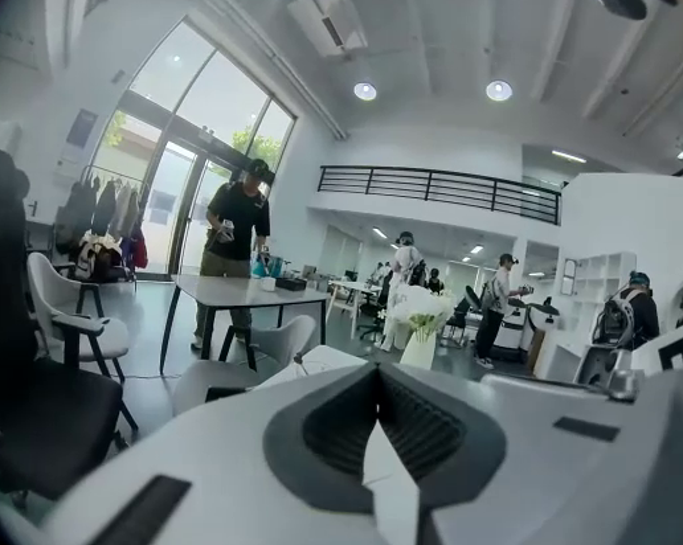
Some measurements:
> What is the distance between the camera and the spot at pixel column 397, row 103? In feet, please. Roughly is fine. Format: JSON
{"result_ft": 14}
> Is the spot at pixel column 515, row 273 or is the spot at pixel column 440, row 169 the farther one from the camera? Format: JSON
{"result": "spot at pixel column 440, row 169"}
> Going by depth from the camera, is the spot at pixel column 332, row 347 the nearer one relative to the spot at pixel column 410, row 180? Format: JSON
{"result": true}
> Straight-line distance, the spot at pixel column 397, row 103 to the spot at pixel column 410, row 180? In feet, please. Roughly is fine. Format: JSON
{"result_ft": 8}
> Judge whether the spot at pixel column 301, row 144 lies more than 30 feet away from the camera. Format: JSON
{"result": false}
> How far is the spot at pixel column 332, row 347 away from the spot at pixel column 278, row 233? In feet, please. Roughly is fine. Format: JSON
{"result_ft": 10}
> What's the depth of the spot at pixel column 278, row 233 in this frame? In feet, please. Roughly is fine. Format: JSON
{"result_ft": 15}
